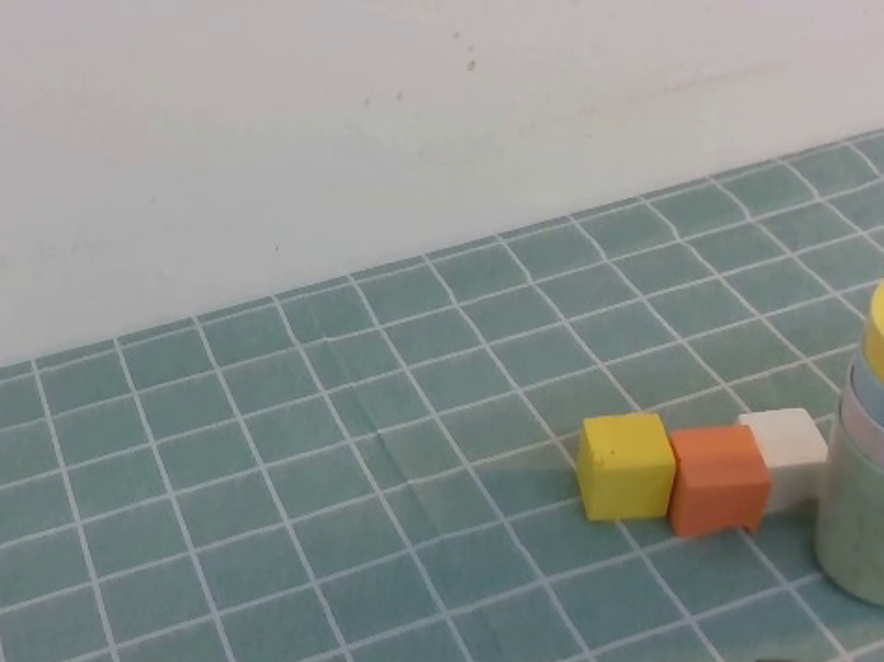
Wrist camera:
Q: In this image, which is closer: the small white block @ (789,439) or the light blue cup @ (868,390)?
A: light blue cup
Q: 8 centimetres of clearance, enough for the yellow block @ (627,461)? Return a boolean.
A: True
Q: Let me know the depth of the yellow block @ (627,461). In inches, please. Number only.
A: 20.2
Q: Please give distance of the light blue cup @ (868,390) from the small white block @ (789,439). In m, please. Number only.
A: 0.095
